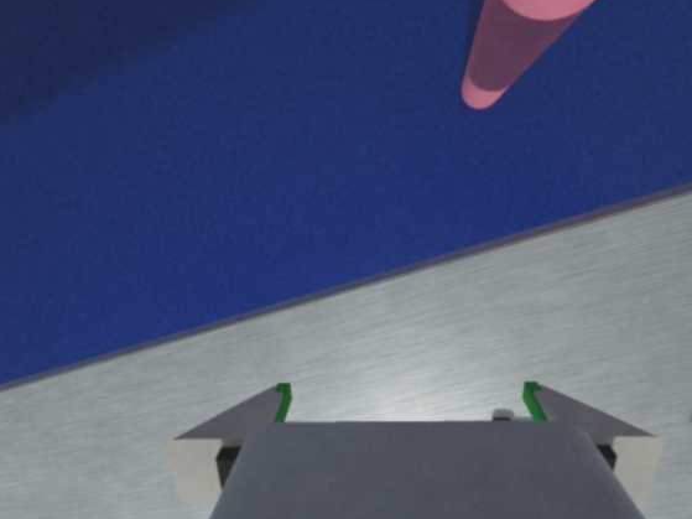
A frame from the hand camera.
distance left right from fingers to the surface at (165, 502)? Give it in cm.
25.7cm left
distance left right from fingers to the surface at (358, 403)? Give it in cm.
3.5cm left
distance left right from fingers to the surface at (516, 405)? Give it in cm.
10.6cm right
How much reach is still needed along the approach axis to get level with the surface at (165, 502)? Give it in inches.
roughly 7.0in
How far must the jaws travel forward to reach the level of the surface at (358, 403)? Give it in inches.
roughly 6.0in
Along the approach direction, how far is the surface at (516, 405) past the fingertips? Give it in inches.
roughly 5.2in
